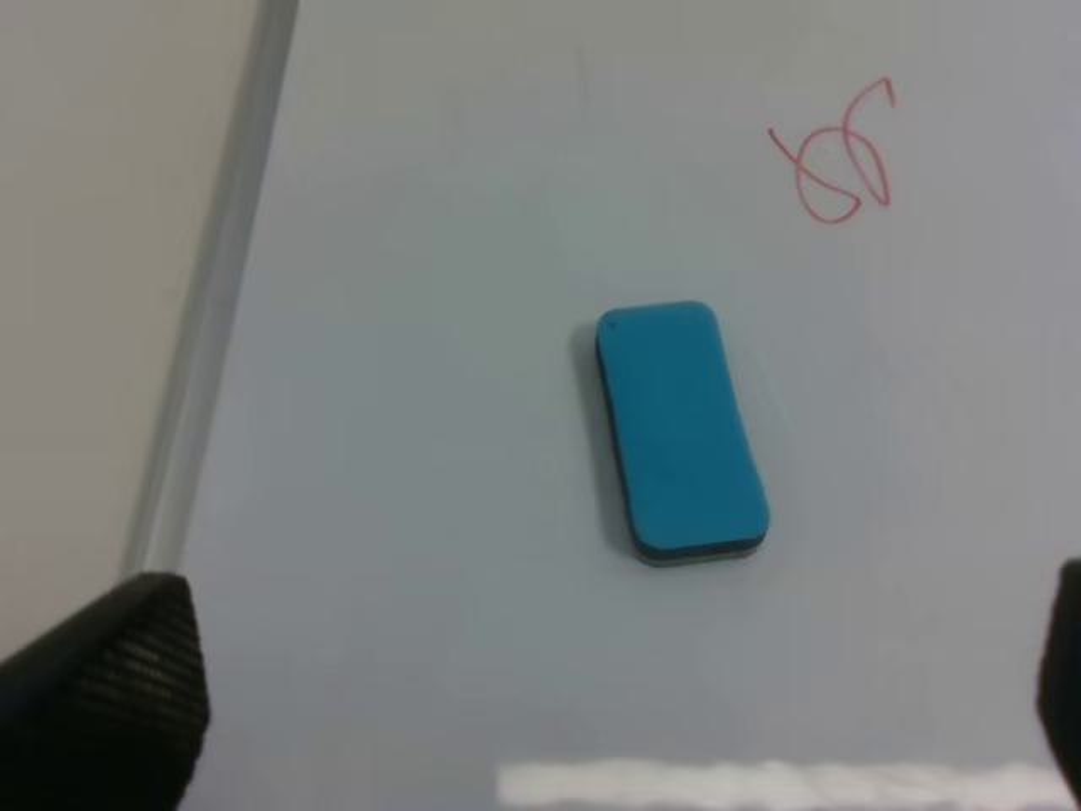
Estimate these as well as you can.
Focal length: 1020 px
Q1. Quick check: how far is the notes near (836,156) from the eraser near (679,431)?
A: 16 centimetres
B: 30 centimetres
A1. A

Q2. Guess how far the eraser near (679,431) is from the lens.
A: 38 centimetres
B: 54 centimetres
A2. A

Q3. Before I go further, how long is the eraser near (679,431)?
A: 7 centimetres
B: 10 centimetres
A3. B

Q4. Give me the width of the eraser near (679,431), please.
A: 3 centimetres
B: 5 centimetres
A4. B

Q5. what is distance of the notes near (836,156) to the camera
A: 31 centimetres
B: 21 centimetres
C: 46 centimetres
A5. C

